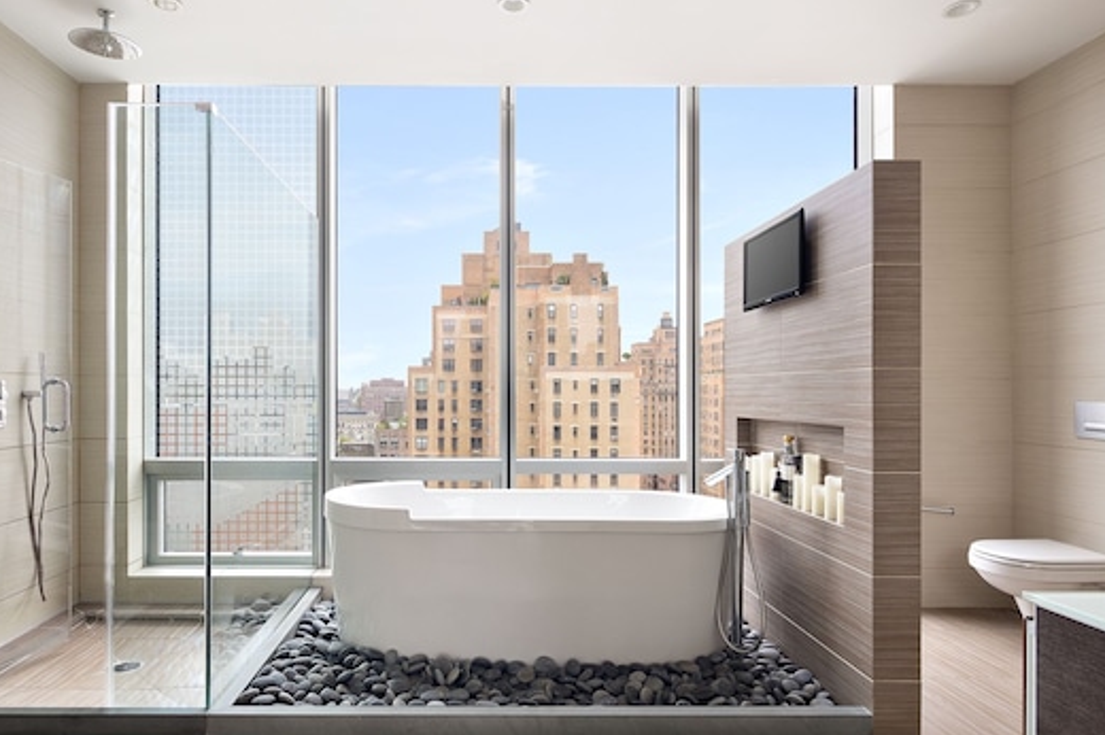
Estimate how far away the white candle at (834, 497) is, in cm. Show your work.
Endpoints: (833, 475), (833, 522)
Physical size ~ 16.4 cm
Size in the image = 522 - 475 = 47 px
Focal length ~ 770 px
Depth = focal length * physical size / size in the image = 770 * 16.4 / 47 = 268.7 cm
